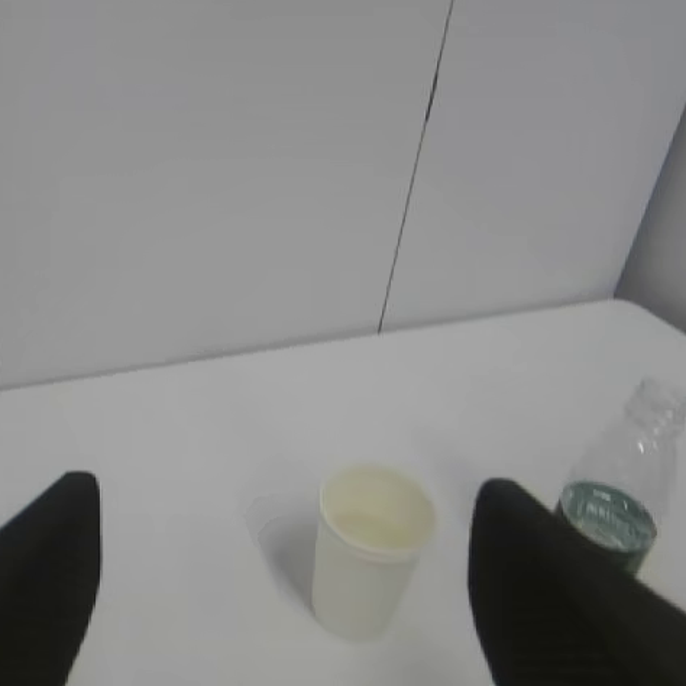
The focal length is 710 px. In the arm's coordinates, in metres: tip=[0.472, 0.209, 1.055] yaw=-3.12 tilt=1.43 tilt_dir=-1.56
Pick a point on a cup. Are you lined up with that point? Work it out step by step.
Cup: at (375, 511)
Spot straight below the gripper: below the image
Gap right in the image ~ 0.083 m
Gap up in the image ~ 0.259 m
Image right, in the arm's axes = (cos(yaw), sin(yaw)) = (cos(-3.12), sin(-3.12)) = (-1.000, -0.022)
Image up, in the arm's axes = (-sin(yaw), cos(yaw)) = (0.022, -1.000)
Move = gap right * image right + gap up * image up = 0.083 * (-1.000, -0.022) + 0.259 * (0.022, -1.000) = (-0.077, -0.261) m
Goal = tip + move = (0.472, 0.209) + (-0.077, -0.261) = (0.395, -0.052) m
Length of the move = sqrt((-0.077)**2 + (-0.261)**2) = 0.272 m
Lined up (within 0.02 m)? 0.272 >= 0.02, so no
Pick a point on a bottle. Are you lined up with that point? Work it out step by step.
Bottle: at (620, 484)
Spot straight below the gripper: below the image
Gap right in the image ~ 0.224 m
Gap up in the image ~ 0.245 m
Image right, in the arm's axes = (cos(yaw), sin(yaw)) = (cos(-3.12), sin(-3.12)) = (-1.000, -0.022)
Image up, in the arm's axes = (-sin(yaw), cos(yaw)) = (0.022, -1.000)
Move = gap right * image right + gap up * image up = 0.224 * (-1.000, -0.022) + 0.245 * (0.022, -1.000) = (-0.219, -0.250) m
Goal = tip + move = (0.472, 0.209) + (-0.219, -0.250) = (0.253, -0.041) m
Length of the move = sqrt((-0.219)**2 + (-0.250)**2) = 0.332 m
Lined up (within 0.02 m)? 0.332 >= 0.02, so no
